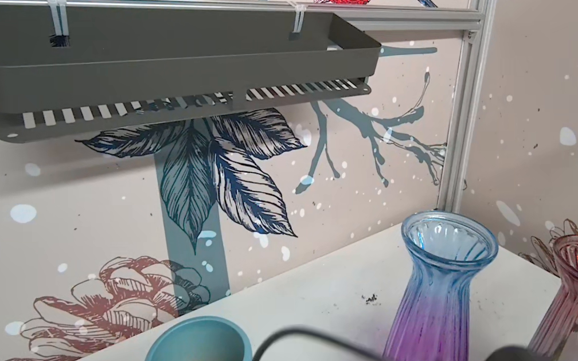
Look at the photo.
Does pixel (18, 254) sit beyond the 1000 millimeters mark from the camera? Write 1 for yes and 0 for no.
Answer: 0
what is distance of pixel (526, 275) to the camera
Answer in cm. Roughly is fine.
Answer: 69 centimeters.
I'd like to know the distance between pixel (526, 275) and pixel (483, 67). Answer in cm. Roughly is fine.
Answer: 41 centimeters.
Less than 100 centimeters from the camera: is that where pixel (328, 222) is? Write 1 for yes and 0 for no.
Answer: 1
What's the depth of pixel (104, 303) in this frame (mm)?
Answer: 577 millimeters.
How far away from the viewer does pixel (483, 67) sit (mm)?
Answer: 792 millimeters.
